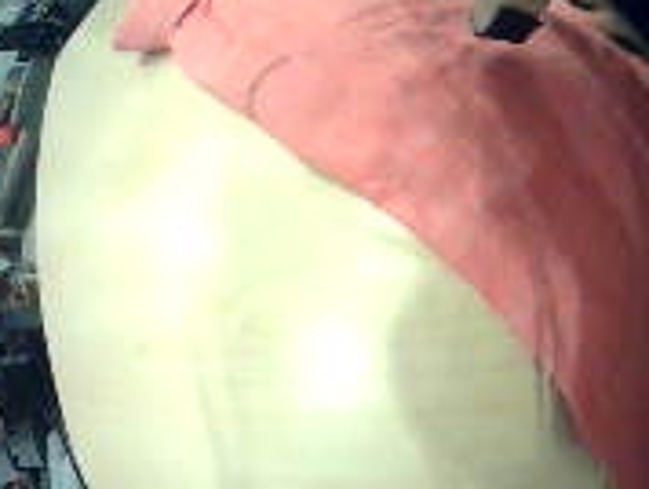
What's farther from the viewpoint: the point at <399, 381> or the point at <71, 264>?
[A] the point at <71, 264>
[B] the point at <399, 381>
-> A
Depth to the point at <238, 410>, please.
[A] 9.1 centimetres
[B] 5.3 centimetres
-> A
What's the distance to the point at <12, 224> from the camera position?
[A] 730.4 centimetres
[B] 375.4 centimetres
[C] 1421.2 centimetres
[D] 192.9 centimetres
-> D
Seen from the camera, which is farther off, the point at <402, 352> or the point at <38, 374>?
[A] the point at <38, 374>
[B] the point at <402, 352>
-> A
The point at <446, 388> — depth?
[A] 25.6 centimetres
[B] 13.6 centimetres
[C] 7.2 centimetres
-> C
